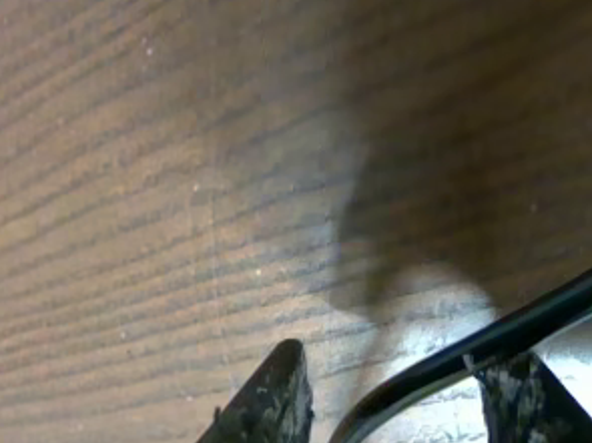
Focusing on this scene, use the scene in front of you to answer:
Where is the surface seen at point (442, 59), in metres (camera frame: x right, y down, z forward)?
(0.020, -0.022, 0.087)

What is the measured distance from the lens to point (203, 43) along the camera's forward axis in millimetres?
102

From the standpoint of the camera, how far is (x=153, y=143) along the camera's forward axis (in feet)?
0.38

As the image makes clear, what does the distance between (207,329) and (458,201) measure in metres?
0.06

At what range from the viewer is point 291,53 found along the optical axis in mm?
97

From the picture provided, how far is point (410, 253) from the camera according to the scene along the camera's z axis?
101 mm

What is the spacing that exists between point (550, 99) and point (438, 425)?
0.06 meters

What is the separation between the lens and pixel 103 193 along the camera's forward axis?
124 mm

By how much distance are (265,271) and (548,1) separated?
0.06 m

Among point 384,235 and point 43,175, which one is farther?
point 43,175

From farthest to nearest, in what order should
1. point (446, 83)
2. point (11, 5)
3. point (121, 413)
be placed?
point (121, 413) > point (11, 5) > point (446, 83)

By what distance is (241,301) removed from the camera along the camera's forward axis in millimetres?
120

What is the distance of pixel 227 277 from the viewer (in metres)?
0.12

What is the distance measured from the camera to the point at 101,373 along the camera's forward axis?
0.473ft

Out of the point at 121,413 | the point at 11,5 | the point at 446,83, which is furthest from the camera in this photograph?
the point at 121,413

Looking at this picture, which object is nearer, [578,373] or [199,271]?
[578,373]

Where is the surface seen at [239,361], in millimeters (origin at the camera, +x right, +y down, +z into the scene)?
(-10, 26, 126)

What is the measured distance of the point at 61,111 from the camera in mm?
120

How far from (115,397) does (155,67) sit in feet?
0.24

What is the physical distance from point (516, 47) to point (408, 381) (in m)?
0.06

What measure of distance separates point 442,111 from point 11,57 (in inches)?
3.09

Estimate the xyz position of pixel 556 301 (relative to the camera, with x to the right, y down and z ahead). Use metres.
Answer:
(0.039, 0.012, 0.093)

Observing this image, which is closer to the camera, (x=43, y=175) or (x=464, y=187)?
(x=464, y=187)
